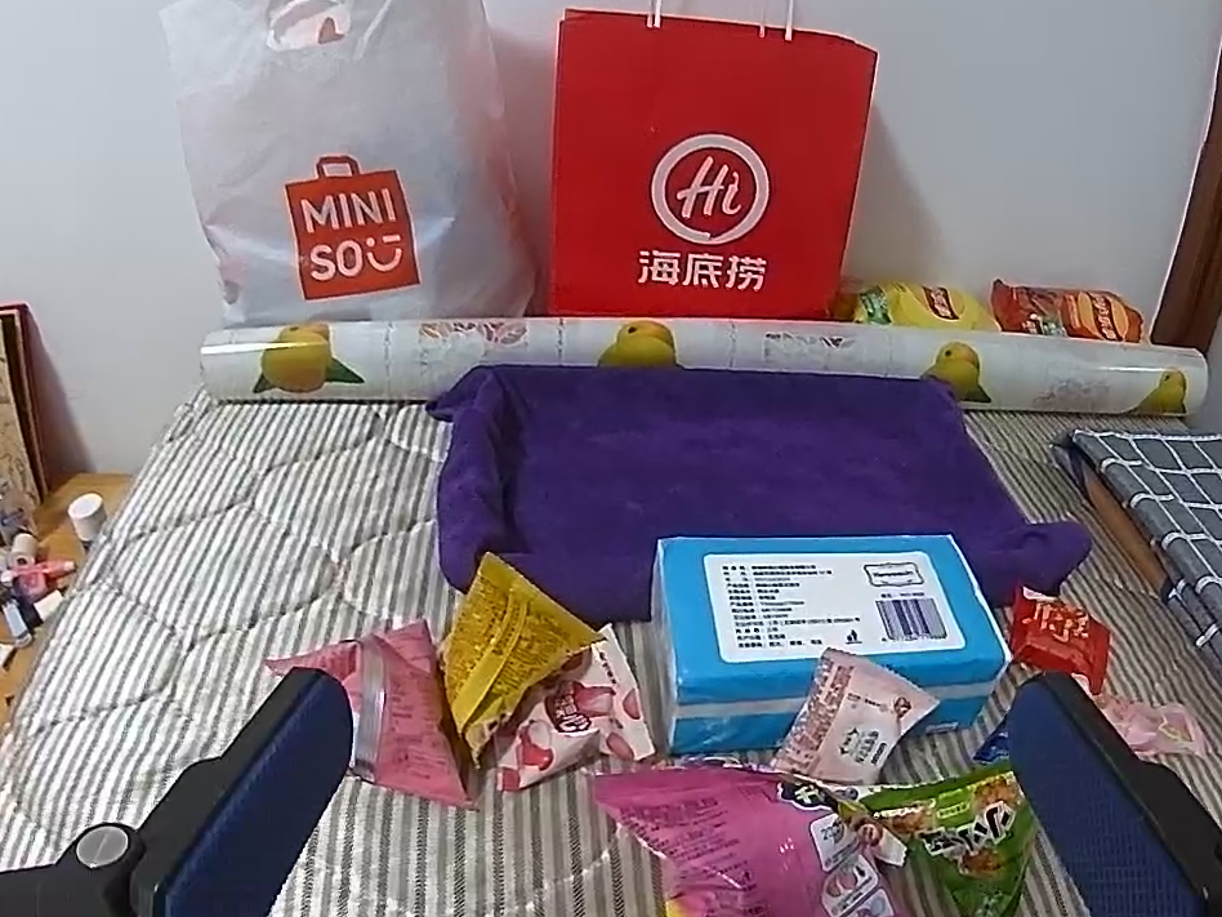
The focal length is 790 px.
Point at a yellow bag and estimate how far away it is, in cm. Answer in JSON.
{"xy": [500, 639], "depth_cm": 32.0}
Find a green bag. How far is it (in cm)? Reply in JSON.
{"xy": [967, 845], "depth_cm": 27.4}
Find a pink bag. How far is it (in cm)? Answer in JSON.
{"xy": [761, 858], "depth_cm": 24.9}
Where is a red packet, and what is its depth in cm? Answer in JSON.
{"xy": [1060, 639], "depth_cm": 39.7}
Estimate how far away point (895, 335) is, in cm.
59.5
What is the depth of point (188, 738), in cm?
30.7
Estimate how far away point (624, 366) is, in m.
0.560
